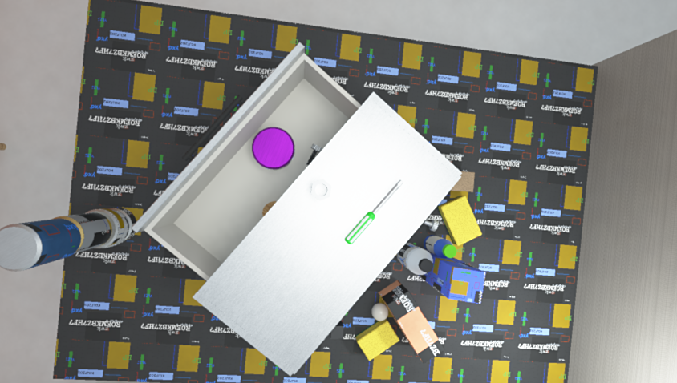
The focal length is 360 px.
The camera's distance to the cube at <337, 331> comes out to 91 cm.
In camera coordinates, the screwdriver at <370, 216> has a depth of 60 cm.
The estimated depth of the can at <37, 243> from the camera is 56 cm.
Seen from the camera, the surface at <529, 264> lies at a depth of 99 cm.
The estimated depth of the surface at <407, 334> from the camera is 85 cm.
